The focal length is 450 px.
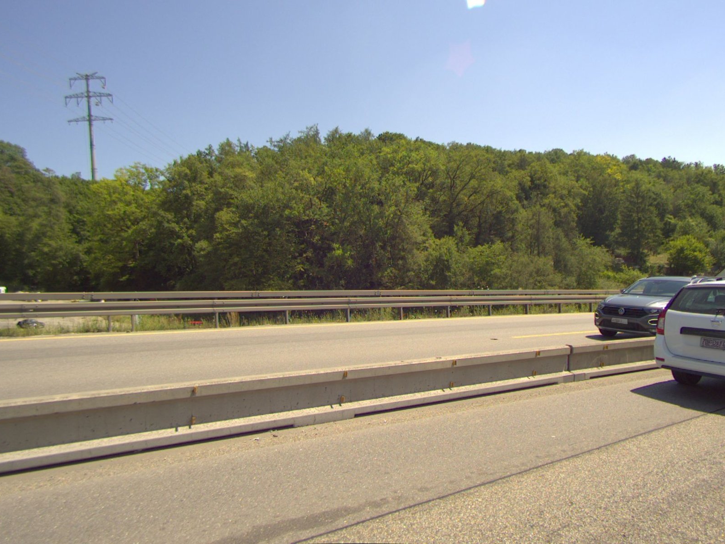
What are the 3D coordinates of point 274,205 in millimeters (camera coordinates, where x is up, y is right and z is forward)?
(9141, -12478, 63497)

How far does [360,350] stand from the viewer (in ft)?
26.9

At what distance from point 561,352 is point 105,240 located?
8749cm

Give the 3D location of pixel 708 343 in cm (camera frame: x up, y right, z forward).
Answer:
(-77, 392, 506)

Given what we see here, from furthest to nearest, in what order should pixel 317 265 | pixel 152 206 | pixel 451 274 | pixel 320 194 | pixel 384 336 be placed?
1. pixel 152 206
2. pixel 320 194
3. pixel 317 265
4. pixel 451 274
5. pixel 384 336

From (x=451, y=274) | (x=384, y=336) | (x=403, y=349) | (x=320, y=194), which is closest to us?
(x=403, y=349)

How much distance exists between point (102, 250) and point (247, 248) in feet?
117

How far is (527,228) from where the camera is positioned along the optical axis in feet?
248

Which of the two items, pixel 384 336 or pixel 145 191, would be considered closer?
pixel 384 336

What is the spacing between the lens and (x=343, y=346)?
28.1 feet

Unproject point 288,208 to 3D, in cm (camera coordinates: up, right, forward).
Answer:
(818, -996, 6005)

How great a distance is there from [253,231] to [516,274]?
122 feet

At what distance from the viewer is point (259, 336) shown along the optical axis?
9502 millimetres

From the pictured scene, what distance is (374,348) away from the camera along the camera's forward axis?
8.49 meters

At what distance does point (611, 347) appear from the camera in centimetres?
720

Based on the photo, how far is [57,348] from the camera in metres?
7.73

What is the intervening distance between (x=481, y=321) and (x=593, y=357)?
20.2ft

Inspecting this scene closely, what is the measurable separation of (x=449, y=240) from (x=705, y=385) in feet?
187

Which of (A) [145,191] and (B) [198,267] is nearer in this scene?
(B) [198,267]

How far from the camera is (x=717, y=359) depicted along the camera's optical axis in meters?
5.01

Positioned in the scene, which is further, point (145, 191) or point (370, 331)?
point (145, 191)

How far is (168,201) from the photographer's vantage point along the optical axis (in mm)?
78155

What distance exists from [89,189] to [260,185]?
3794 cm
